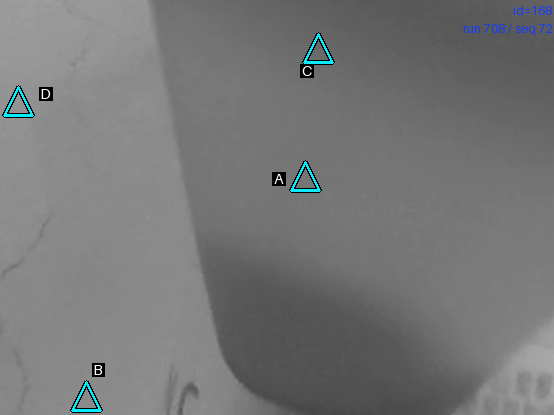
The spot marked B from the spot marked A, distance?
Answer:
281 millimetres
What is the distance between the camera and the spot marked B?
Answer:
301 millimetres
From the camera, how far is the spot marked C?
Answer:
38 millimetres
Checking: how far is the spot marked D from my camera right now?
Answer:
466 millimetres
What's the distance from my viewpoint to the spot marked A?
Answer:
42 millimetres
